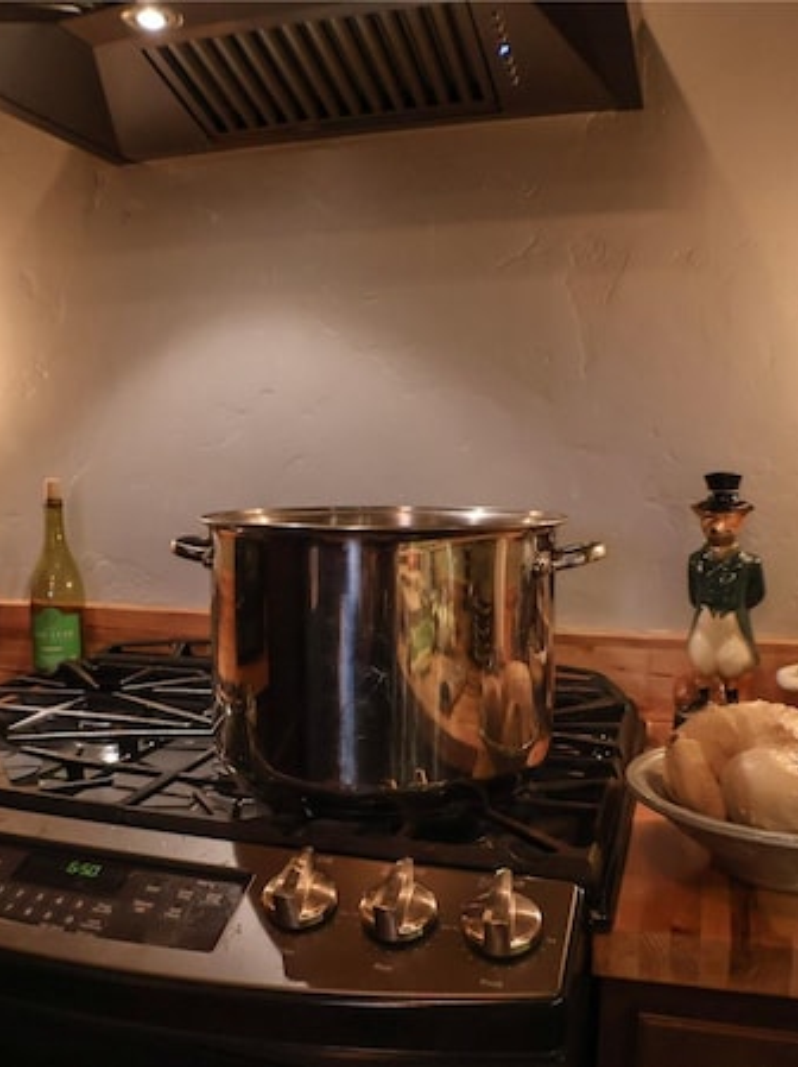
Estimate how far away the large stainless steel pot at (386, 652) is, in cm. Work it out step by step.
Edge pixels: (170, 547), (605, 547)
Real size ≈ 31.4 cm
Size in the image = 605 − 170 = 435 px
Focal length ≈ 970 px
Depth = focal length × real size ÷ size in the image = 970 × 31.4 ÷ 435 = 70.0 cm
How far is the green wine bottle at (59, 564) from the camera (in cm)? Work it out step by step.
Edge pixels: (48, 479), (56, 670)
Real size ≈ 26.8 cm
Size in the image = √((56 − 48)² + (670 − 479)²) = 191 px
Depth = focal length × real size ÷ size in the image = 970 × 26.8 ÷ 191 = 136.1 cm
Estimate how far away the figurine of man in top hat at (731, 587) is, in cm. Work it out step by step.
Edge pixels: (724, 471), (729, 701)
Real size ≈ 23.7 cm
Size in the image = √((729 − 724)² + (701 − 471)²) = 230 px
Depth = focal length × real size ÷ size in the image = 970 × 23.7 ÷ 230 = 100.0 cm
